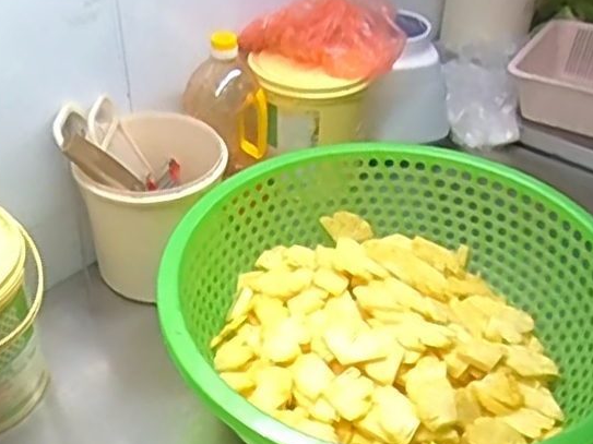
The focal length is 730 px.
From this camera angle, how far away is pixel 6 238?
27.88 inches

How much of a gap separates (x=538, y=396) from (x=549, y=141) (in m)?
0.555

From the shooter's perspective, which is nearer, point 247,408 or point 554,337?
point 247,408

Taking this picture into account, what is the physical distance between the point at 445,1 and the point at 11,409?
1.029 m

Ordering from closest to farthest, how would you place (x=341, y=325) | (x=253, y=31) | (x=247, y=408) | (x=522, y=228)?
(x=247, y=408) → (x=341, y=325) → (x=522, y=228) → (x=253, y=31)

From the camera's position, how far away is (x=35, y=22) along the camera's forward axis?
2.586 ft

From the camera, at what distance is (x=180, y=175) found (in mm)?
968

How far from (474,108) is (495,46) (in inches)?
6.42

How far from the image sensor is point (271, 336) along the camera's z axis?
0.750 meters

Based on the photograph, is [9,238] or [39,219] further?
[39,219]

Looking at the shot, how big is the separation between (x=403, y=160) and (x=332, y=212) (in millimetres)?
107

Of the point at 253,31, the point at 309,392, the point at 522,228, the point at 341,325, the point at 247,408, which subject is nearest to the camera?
the point at 247,408

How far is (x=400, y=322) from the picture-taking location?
2.546ft

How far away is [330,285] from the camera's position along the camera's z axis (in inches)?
33.25

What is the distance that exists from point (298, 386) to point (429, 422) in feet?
0.410

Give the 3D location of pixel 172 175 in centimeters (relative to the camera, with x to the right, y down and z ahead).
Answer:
(-16.2, -6.1, 95.2)

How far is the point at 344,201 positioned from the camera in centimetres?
92.2

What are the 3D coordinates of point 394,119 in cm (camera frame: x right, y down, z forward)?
(14.5, -15.1, 110.5)

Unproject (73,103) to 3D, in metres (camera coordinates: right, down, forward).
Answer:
(-0.259, -0.138, 0.856)

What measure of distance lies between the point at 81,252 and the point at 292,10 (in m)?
0.419

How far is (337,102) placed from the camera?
3.185 ft

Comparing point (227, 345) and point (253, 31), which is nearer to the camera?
point (227, 345)

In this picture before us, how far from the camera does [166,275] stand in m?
0.679
